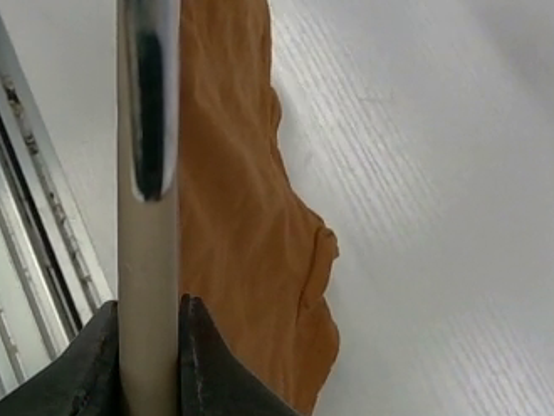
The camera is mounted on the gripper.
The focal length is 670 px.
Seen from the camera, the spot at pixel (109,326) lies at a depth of 118 mm.
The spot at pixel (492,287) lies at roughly 412 mm from the camera.
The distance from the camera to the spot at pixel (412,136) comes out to 433 mm.
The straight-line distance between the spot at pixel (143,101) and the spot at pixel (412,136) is 340 mm.
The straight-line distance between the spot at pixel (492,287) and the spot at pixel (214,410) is 355 mm.
